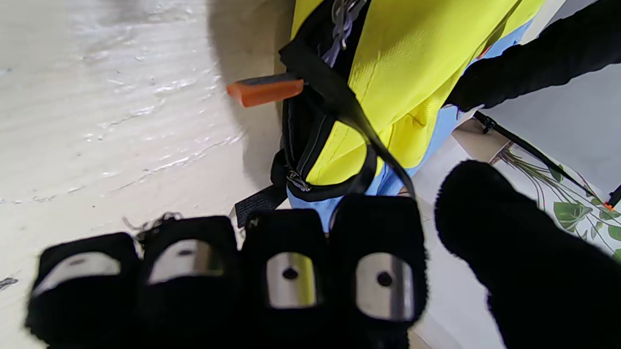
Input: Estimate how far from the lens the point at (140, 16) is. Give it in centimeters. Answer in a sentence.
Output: The point at (140, 16) appears at a camera distance of 12.0 cm.
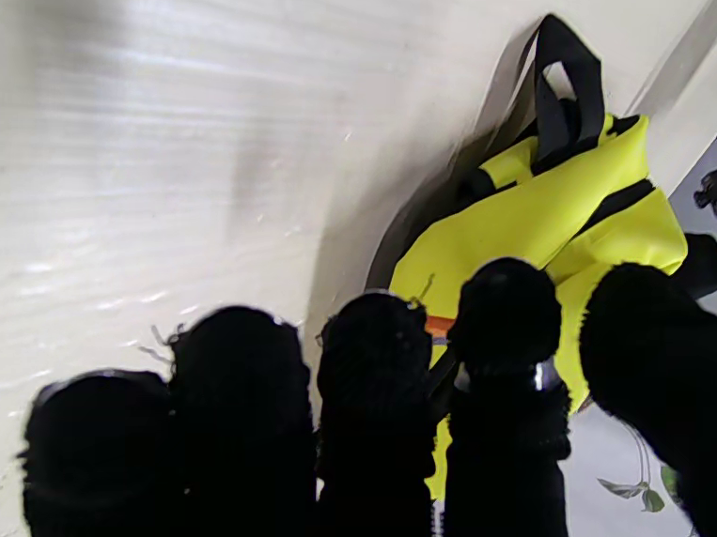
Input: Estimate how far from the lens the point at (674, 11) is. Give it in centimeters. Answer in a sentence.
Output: The point at (674, 11) appears at a camera distance of 34.0 cm.
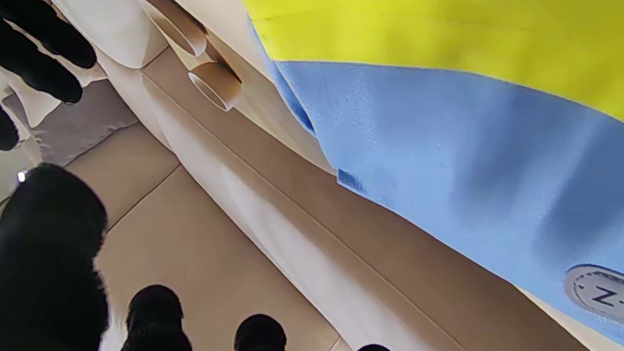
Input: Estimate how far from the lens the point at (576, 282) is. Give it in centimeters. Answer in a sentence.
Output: The point at (576, 282) appears at a camera distance of 17.6 cm.
